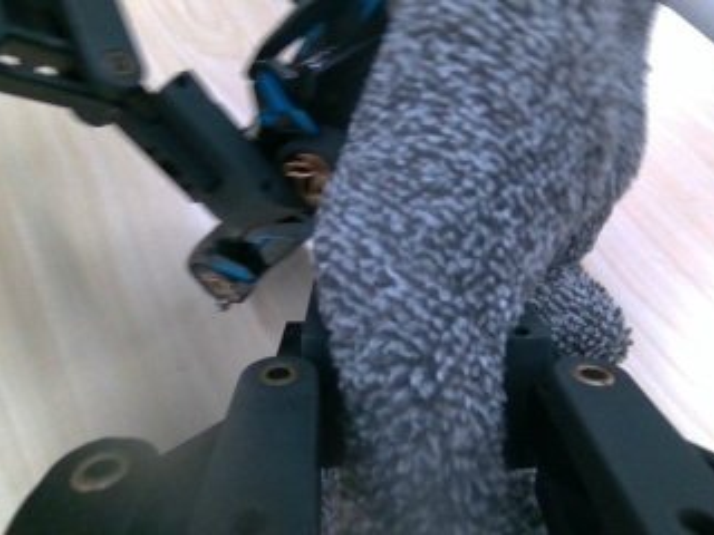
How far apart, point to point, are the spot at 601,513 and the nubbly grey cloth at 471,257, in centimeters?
about 3.6 cm
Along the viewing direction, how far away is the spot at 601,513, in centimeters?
about 5.4 cm
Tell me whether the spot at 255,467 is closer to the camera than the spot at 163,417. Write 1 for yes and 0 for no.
1
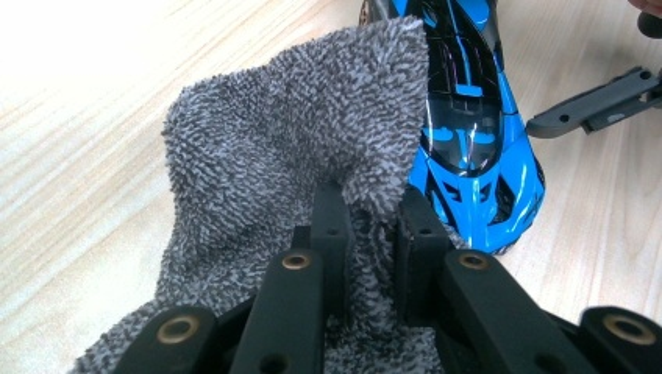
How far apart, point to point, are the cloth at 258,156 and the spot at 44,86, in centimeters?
about 10.9 cm
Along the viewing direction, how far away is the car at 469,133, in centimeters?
about 14.0 cm
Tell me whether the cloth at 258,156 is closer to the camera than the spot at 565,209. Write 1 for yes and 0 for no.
1
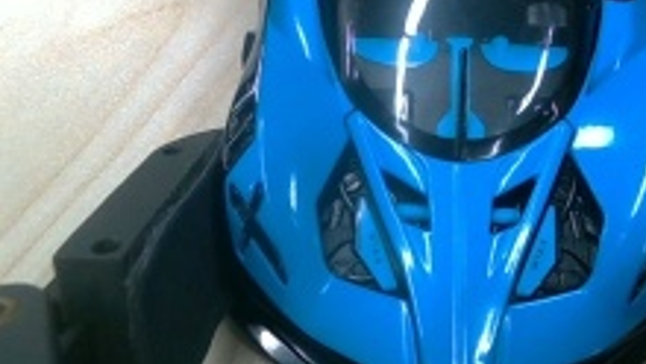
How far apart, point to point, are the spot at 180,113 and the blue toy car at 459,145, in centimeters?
about 6.2 cm
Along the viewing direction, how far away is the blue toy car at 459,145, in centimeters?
about 8.0 cm
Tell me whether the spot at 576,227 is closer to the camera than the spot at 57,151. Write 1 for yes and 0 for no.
1
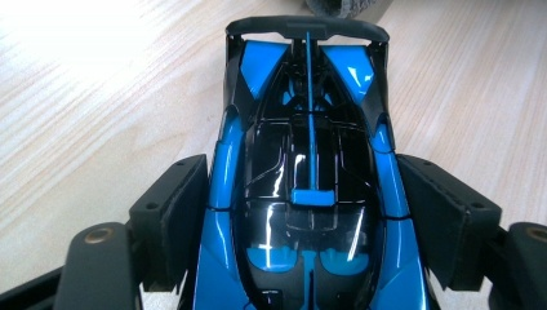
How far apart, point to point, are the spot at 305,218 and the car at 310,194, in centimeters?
about 0.7 cm
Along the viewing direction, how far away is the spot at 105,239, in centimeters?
about 6.1 cm
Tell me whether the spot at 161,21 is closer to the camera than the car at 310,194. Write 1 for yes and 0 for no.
0
